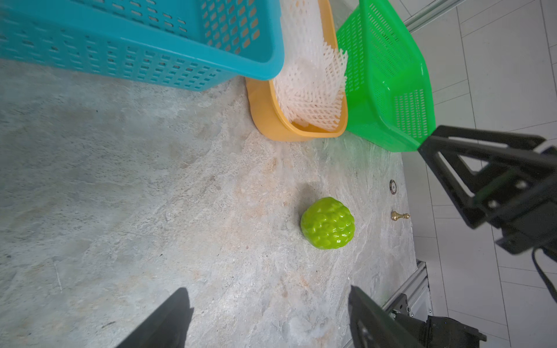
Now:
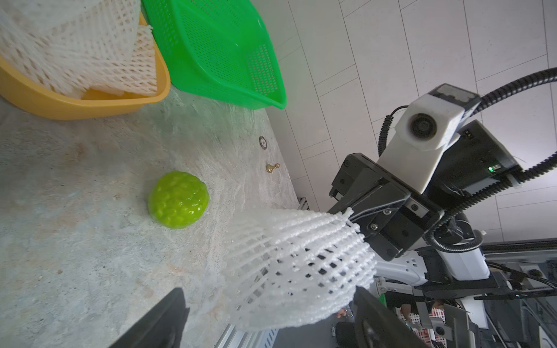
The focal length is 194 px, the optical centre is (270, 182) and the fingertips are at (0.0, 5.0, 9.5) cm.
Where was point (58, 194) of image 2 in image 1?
[258, 191]
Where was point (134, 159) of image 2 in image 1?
[299, 177]
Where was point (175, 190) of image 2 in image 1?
[333, 216]
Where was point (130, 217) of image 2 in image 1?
[288, 223]
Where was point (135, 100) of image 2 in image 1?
[320, 134]
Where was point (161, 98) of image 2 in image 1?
[338, 134]
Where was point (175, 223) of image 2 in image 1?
[321, 244]
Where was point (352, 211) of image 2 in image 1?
out of view
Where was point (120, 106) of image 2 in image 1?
[311, 137]
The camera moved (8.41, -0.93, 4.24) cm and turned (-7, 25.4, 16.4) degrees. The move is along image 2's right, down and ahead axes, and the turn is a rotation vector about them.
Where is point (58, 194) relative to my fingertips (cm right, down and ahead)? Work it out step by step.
In image 1: (258, 191)
Lens distortion: small
With the camera's turn undone = (258, 191) rotated by (7, -25.4, -16.4) degrees = (164, 184)
Shift in x = 164 − 58 = 106 px
Pixels from centre = 164 − 270 = -106 px
Depth = (focal length × move right − pixels from centre × move ahead) / shift = (194 × 8.41 − (-106) × 4.24) / 106 = (1631.54 − (-449.44)) / 106 = 2080.98 / 106 = 19.6 cm
Right of the camera = (x − centre x) × depth / focal length = (58 − 270) × 19.6 / 194 = -21.4 cm
Down from the camera = (y − centre y) × depth / focal length = (194 − 182) × 19.6 / 194 = 1.2 cm
Offset = (right, down, depth) − fingertips = (-21.4, 1.2, 19.6) − (0.0, 5.0, 9.5) = (-21.4, -3.8, 10.1) cm
Between the fingers? no
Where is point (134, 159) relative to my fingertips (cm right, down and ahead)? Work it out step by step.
In image 1: (299, 177)
Lens distortion: small
With the camera's turn undone = (299, 177) rotated by (7, -25.4, -16.4) degrees = (206, 157)
Shift in x = 206 − 134 = 72 px
Pixels from centre = 206 − 270 = -64 px
Depth = (focal length × move right − pixels from centre × move ahead) / shift = (194 × 8.41 − (-64) × 4.24) / 72 = (1631.54 − (-271.36)) / 72 = 1902.9 / 72 = 26.4 cm
Right of the camera = (x − centre x) × depth / focal length = (134 − 270) × 26.4 / 194 = -18.5 cm
Down from the camera = (y − centre y) × depth / focal length = (159 − 182) × 26.4 / 194 = -3.1 cm
Offset = (right, down, depth) − fingertips = (-18.5, -3.1, 26.4) − (0.0, 5.0, 9.5) = (-18.5, -8.1, 16.9) cm
Between the fingers? no
